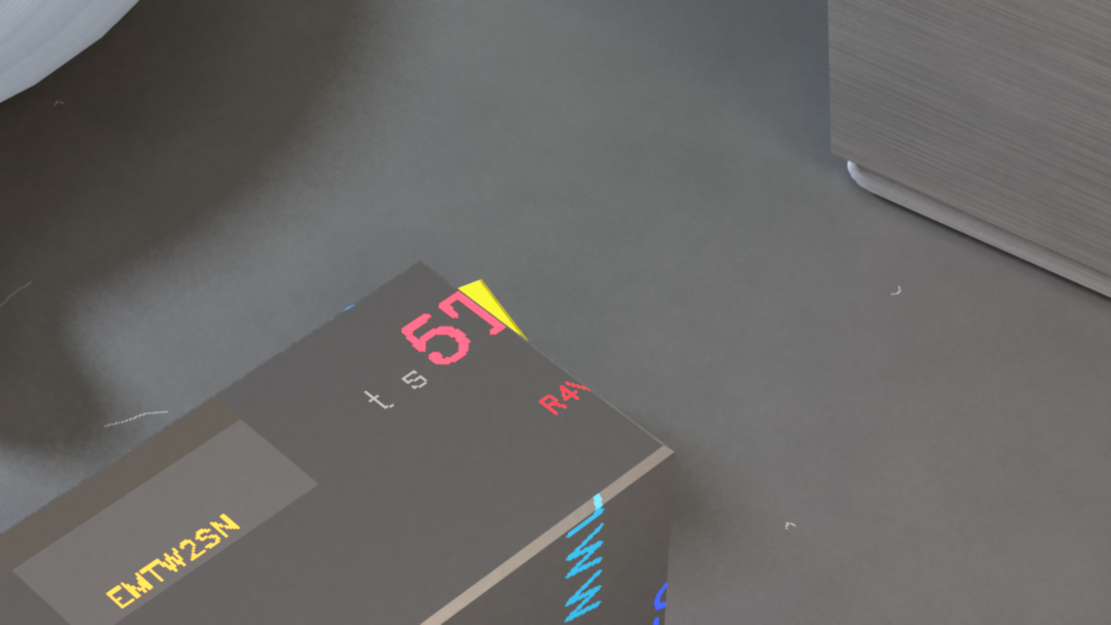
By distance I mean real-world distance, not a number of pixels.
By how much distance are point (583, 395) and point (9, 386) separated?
0.877ft

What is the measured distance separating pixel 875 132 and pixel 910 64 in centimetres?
2.5

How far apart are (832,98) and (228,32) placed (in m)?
0.131

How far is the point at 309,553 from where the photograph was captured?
0.264 metres

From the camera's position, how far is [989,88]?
1.692 ft

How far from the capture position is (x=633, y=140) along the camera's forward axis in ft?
1.882

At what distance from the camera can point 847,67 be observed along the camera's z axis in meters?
0.536

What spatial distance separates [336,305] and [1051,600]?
143 millimetres

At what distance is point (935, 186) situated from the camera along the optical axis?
21.57 inches

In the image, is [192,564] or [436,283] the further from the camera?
[436,283]

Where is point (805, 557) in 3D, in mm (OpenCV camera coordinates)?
(43, 42, 499)

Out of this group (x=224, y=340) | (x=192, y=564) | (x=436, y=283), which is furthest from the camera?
(x=224, y=340)

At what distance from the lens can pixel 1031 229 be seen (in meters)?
0.540

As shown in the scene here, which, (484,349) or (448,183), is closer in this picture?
(484,349)

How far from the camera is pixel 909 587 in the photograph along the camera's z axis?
1.623ft

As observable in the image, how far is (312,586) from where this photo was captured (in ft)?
0.857

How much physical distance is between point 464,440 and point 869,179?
0.296 meters

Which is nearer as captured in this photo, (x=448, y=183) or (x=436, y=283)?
(x=436, y=283)

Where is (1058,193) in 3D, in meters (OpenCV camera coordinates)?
(0.092, -0.022, 0.527)

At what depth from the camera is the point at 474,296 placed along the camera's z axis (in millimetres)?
512

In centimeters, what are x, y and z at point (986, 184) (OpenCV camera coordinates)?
(8.0, -2.4, 53.8)

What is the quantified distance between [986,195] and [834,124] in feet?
0.107

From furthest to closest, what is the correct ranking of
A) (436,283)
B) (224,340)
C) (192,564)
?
(224,340), (436,283), (192,564)
